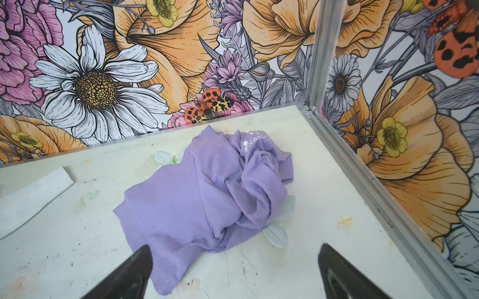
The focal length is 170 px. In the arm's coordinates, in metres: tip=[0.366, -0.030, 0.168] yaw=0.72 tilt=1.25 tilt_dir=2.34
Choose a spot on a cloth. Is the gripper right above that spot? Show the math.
Cloth: pixel (208, 200)
Going straight down, the gripper lands at: (253, 297)
Gap right in the picture ≈ -0.056 m
Gap up in the picture ≈ 0.106 m
Picture right, in the arm's axes = (cos(yaw), sin(yaw)) = (cos(0.72), sin(0.72)) = (0.752, 0.659)
Picture up, in the arm's axes = (-sin(yaw), cos(yaw)) = (-0.659, 0.752)
Move = gap right * picture right + gap up * picture up = -0.056 * (0.752, 0.659) + 0.106 * (-0.659, 0.752) = (-0.112, 0.043) m
New position = tip + move = (0.366, -0.030) + (-0.112, 0.043) = (0.254, 0.013) m
Length of the move = sqrt((-0.112)^2 + 0.043^2) = 0.120 m
Lined up (within 0.02 m)? 0.120 >= 0.02, so no
